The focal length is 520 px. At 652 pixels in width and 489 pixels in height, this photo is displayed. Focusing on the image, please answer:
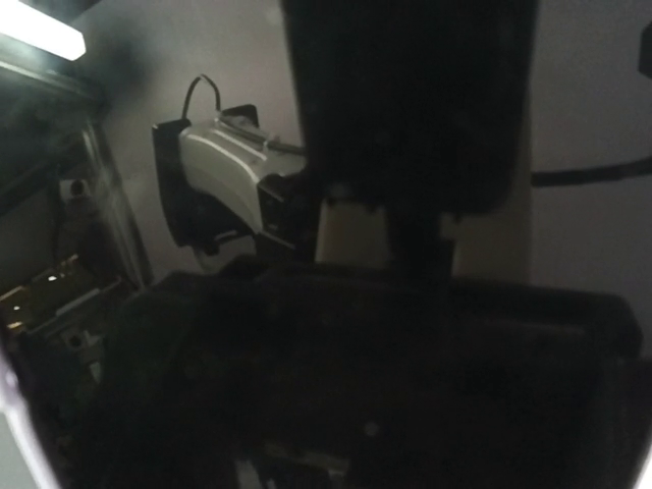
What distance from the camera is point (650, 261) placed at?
27.0 cm
